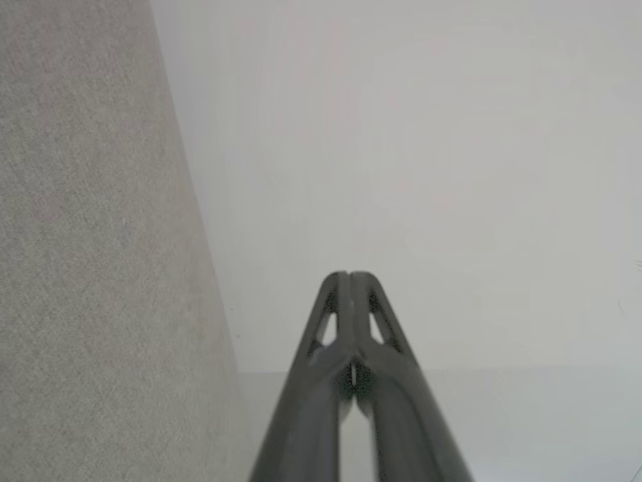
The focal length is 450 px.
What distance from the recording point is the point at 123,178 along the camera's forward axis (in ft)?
0.933

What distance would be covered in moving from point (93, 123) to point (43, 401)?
0.144 metres

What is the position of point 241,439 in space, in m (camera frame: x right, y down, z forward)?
(-0.097, 0.241, 0.574)

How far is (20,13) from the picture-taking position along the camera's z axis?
0.199 meters

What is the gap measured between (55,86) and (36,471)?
7.02 inches

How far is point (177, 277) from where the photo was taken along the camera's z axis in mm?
366

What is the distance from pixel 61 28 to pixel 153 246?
0.484ft

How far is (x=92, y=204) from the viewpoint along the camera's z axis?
0.252 m

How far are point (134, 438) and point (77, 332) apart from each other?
0.096m

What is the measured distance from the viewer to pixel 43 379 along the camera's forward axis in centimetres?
21.5

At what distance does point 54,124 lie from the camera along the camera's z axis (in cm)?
22.0

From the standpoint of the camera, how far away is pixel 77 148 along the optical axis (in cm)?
23.9

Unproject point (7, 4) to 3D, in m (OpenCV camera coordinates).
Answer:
(-0.133, -0.101, 0.191)

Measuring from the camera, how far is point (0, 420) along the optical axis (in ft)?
0.629

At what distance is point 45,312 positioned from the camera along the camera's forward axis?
0.215m

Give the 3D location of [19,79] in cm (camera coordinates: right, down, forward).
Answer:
(-13.1, -7.1, 19.8)
